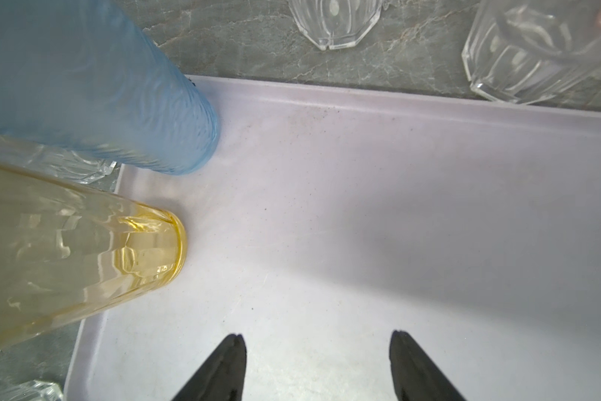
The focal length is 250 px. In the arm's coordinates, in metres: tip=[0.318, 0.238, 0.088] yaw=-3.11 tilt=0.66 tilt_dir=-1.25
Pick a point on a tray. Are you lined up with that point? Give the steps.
Tray: pixel (479, 226)
Spot straight below the gripper: (342, 302)
Gap right in the image ≈ 0.088 m
Gap up in the image ≈ 0.047 m
Image right, in the arm's axes = (cos(yaw), sin(yaw)) = (cos(-3.11), sin(-3.11)) = (-1.000, -0.032)
Image up, in the arm's axes = (-sin(yaw), cos(yaw)) = (0.032, -1.000)
Move = gap right × image right + gap up × image up = 0.088 × (-1.000, -0.032) + 0.047 × (0.032, -1.000) = (-0.086, -0.050) m
Target = tip + move = (0.318, 0.238) + (-0.086, -0.050) = (0.232, 0.188) m
Distance to move = √((-0.086)² + (-0.050)²) = 0.099 m
Lined up (within 0.02 m)? 0.099 ≥ 0.02, so no
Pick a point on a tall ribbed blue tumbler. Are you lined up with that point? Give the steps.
Tall ribbed blue tumbler: pixel (72, 83)
Spot straight below the gripper: (342, 302)
Gap right in the image ≈ -0.096 m
Gap up in the image ≈ 0.094 m
Image right, in the arm's axes = (cos(yaw), sin(yaw)) = (cos(-3.11), sin(-3.11)) = (-1.000, -0.032)
Image up, in the arm's axes = (-sin(yaw), cos(yaw)) = (0.032, -1.000)
Move = gap right × image right + gap up × image up = -0.096 × (-1.000, -0.032) + 0.094 × (0.032, -1.000) = (0.099, -0.091) m
Target = tip + move = (0.318, 0.238) + (0.099, -0.091) = (0.417, 0.147) m
Distance to move = √(0.099² + (-0.091)²) = 0.134 m
Lined up (within 0.02 m)? 0.134 ≥ 0.02, so no
